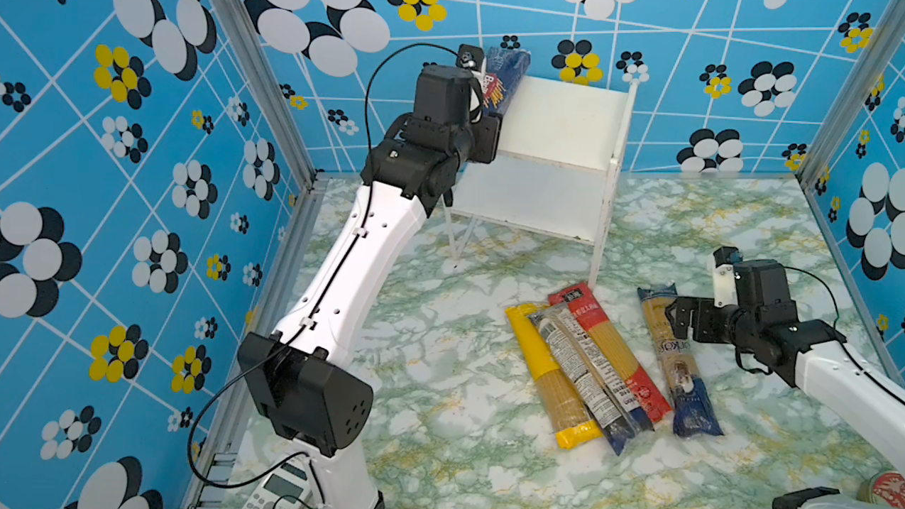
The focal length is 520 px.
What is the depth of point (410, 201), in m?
0.523
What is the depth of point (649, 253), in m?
1.089
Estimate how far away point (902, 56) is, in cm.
95.9
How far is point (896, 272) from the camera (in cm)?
98.6
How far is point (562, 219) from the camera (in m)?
0.933
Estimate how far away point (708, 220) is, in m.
1.142
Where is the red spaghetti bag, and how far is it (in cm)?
(576, 299), 98.4 cm
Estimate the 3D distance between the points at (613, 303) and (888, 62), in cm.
68.9
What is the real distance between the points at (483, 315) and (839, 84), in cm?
85.8
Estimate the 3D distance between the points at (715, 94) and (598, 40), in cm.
28.8
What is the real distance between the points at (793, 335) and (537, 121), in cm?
48.3
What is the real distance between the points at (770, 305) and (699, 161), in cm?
63.0
